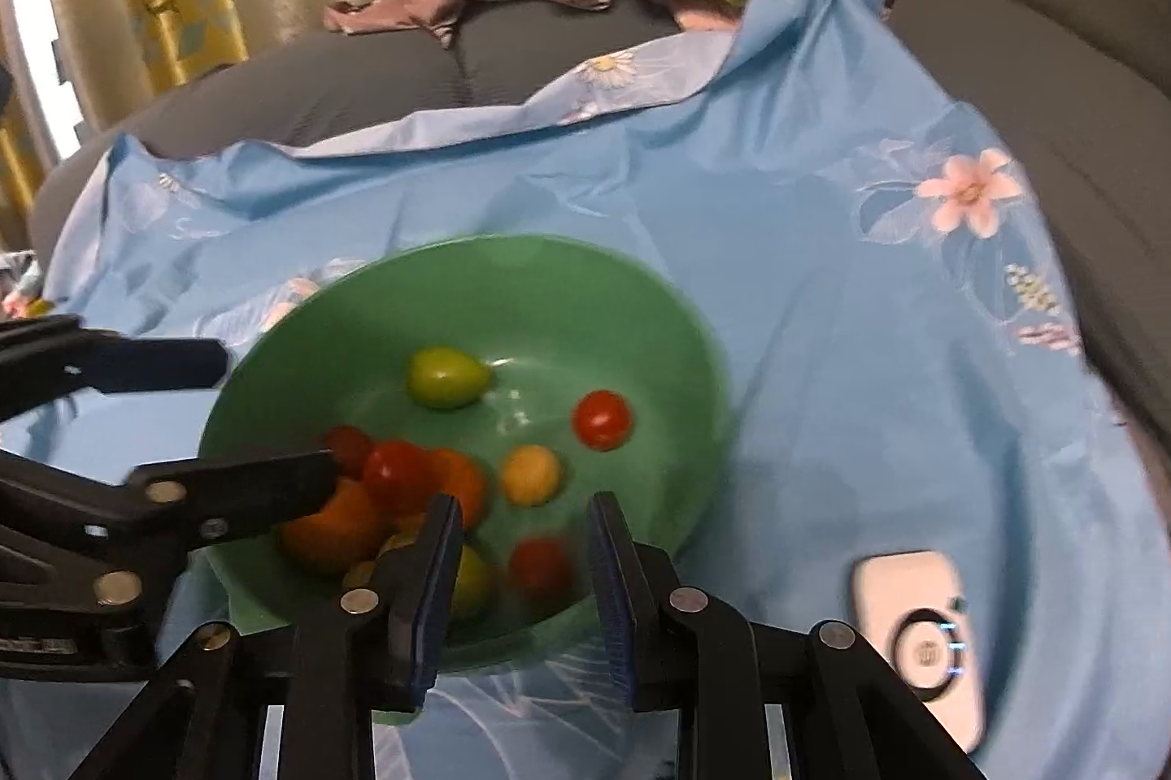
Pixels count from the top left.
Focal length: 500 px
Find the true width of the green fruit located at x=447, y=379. roughly 4.2 centimeters
